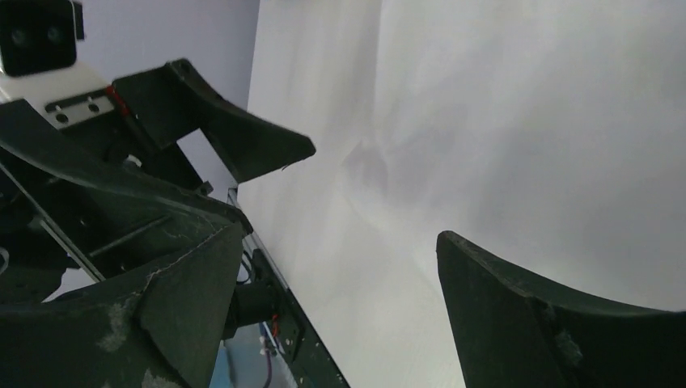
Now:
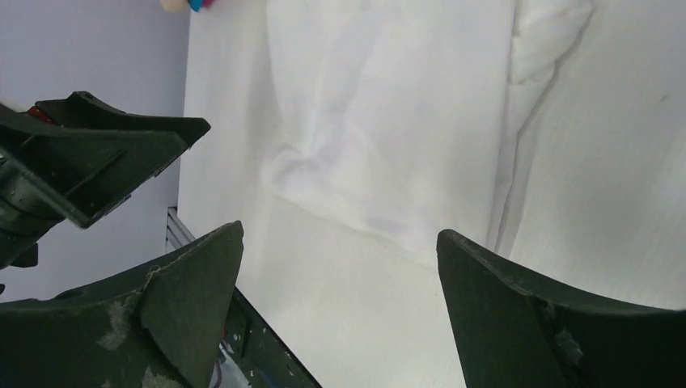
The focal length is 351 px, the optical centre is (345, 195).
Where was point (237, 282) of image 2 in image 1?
[292, 286]
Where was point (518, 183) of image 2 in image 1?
hidden
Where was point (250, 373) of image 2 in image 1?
[300, 379]
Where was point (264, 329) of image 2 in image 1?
[317, 342]
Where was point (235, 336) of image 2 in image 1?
[287, 341]
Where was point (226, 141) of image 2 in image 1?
hidden
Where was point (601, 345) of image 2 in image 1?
on the gripper
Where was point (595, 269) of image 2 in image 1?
out of view
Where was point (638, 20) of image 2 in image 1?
out of view
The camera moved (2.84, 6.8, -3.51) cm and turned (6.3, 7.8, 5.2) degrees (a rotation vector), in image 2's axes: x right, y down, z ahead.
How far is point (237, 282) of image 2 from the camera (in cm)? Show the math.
Match in image 1: (292, 286)
Lens distortion: small
Corrected for the turn = (292, 286) rotated by (-6.3, -7.8, -5.2) degrees = (250, 339)
Shift in y = 339 - 282 = 57 px
Pixels from centre = 339 - 195 = 144 px
Depth = (focal length * move down - pixels from centre * move ahead) / shift = (351 * 6.8 - 144 * (-3.51)) / 57 = (2386.8 - (-505.44)) / 57 = 2892.24 / 57 = 50.7 cm
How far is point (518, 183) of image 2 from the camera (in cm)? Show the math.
Match in image 1: hidden, so can't triangulate
Depth ~ 20.5 cm
